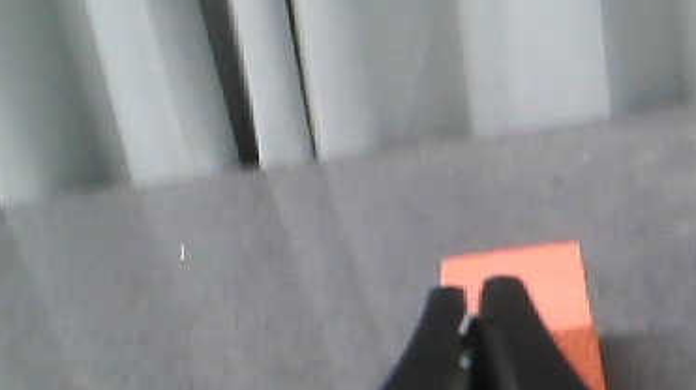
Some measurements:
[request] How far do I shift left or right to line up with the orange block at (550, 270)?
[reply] Looks like 2.7 cm to the right.
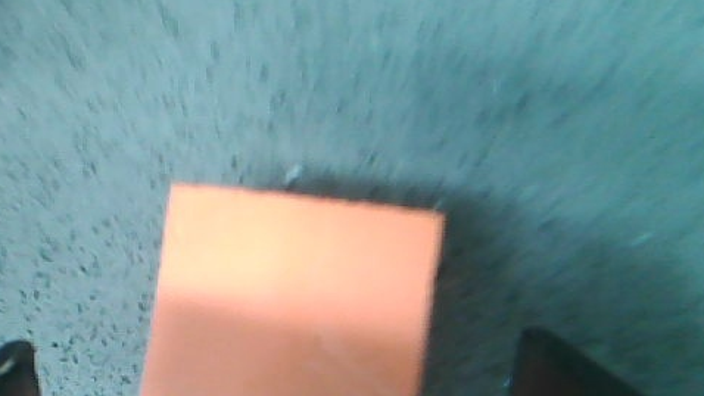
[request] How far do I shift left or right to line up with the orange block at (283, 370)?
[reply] Looks like 0.1 cm to the left.
